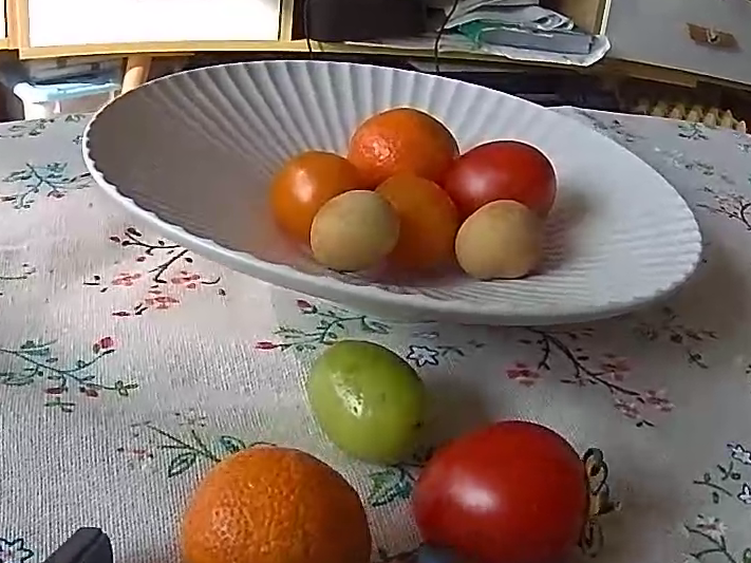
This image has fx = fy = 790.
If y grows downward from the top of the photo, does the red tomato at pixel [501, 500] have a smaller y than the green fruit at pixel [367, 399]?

No

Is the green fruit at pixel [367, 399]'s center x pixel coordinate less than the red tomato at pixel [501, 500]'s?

Yes

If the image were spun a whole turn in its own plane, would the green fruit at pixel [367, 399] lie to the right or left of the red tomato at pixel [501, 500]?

Left

